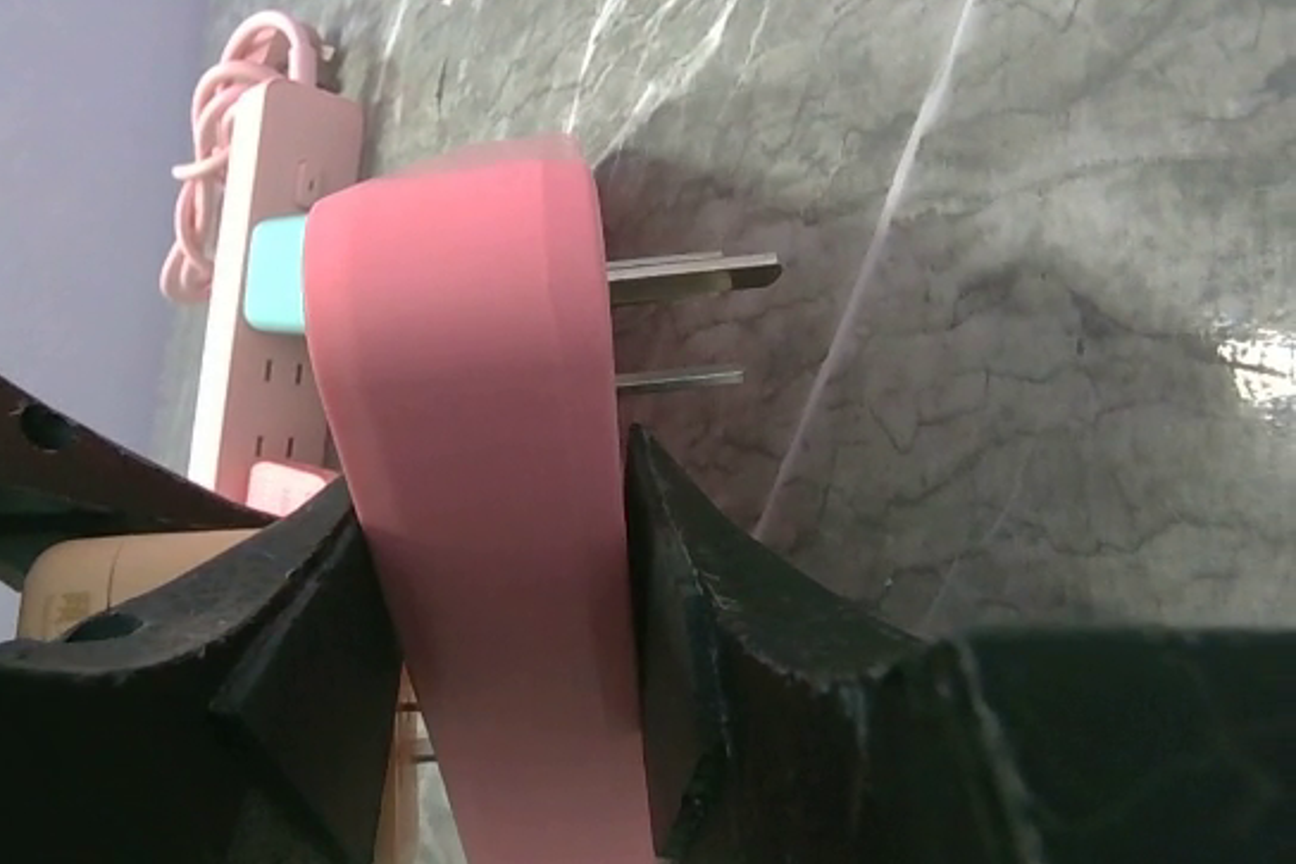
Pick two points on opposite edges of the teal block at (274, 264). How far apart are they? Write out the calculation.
True size ≈ 3.9 cm
Edge pixels: (273, 331), (275, 219)
Size in pixels = √((275 − 273)² + (331 − 219)²) = 112 px
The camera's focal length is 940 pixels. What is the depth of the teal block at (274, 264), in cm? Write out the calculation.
Distance = focal length × true size ÷ size in pixels = 940 × 3.9 ÷ 112 = 32.7 cm
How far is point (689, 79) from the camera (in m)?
0.193
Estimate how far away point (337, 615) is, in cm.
9.4
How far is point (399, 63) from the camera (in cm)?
34.8
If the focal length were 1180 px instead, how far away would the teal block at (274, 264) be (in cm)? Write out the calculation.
Distance = focal length × true size ÷ size in pixels = 1180 × 3.9 ÷ 112 = 41.1 cm
